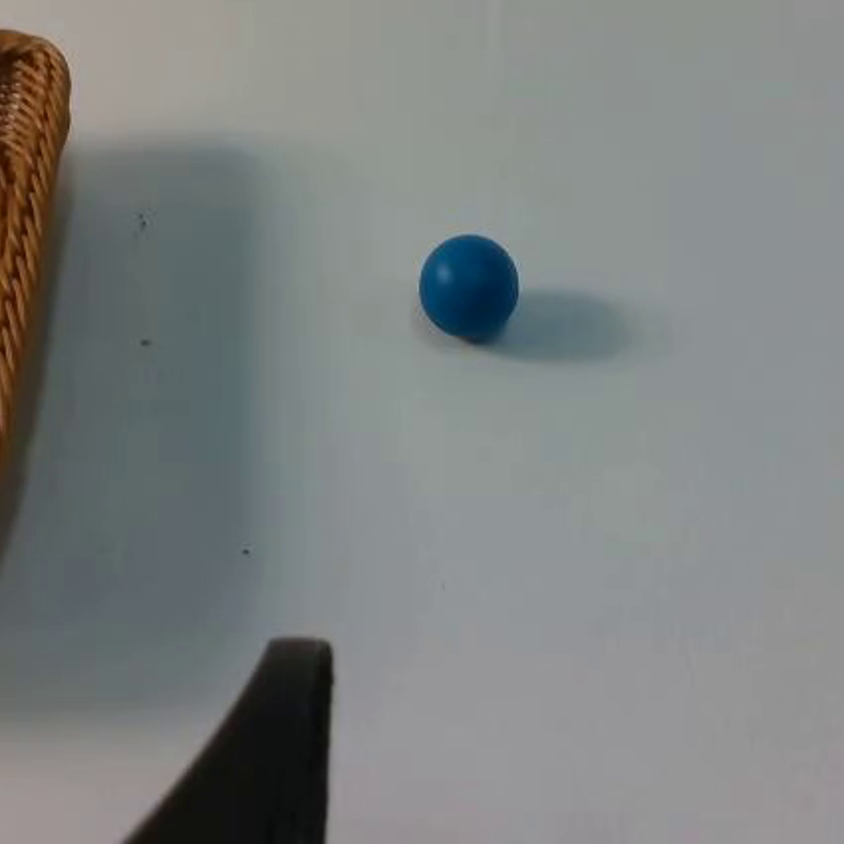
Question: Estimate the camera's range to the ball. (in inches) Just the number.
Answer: 19.6

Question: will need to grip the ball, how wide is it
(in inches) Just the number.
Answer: 1.7

